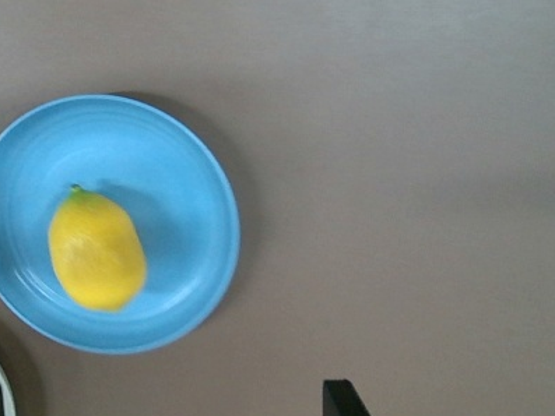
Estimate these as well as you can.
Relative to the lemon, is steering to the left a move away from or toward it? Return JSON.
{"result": "toward"}
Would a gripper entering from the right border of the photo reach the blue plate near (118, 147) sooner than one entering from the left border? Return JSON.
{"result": "no"}
